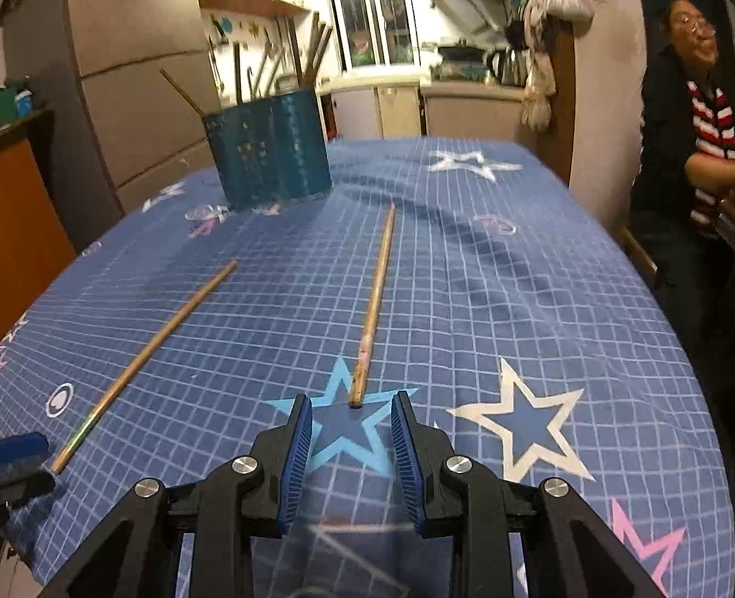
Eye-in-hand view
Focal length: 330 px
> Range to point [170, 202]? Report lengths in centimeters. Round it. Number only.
52
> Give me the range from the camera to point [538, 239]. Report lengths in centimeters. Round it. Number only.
26
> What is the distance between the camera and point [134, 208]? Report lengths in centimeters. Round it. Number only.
72
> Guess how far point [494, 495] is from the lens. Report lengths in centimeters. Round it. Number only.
6
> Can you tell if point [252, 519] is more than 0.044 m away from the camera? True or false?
True.
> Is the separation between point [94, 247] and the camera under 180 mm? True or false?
False.
